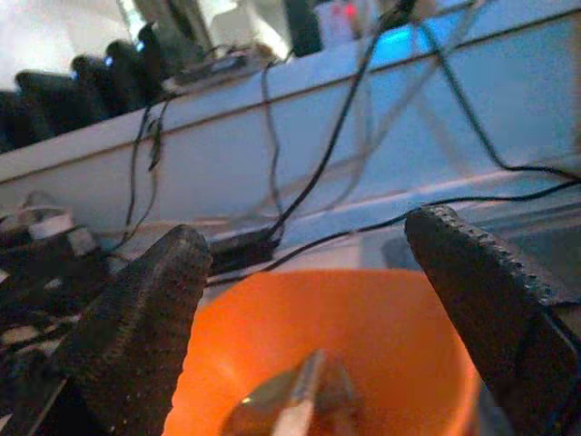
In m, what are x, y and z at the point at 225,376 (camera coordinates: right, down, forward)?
(-0.045, 0.108, 0.249)

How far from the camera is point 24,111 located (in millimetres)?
567

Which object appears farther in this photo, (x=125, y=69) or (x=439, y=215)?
(x=125, y=69)

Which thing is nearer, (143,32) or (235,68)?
(235,68)

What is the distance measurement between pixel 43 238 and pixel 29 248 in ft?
0.069

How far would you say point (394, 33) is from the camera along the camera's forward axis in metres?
0.410

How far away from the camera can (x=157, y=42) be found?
1.678 ft

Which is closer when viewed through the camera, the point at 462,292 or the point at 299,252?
the point at 462,292

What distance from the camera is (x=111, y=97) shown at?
572mm

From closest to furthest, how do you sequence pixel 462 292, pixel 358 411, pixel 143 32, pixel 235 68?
pixel 462 292, pixel 358 411, pixel 235 68, pixel 143 32

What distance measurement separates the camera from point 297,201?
1.439ft

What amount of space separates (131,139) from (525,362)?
53.5 centimetres

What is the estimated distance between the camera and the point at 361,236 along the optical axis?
1.584 ft

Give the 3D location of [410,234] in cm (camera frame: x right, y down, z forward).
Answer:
(3.4, 0.5, 10.6)

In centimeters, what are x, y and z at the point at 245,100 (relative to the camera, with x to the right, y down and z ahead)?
(-5.9, -15.0, 46.5)

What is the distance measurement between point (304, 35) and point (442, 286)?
1.582ft

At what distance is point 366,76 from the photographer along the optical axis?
440 millimetres

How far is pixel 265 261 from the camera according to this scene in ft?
1.610

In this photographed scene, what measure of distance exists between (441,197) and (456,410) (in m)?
0.384

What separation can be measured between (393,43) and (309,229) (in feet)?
0.837

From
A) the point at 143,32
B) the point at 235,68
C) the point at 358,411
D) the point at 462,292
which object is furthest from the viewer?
the point at 143,32

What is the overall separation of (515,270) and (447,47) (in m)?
0.409

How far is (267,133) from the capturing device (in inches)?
18.97
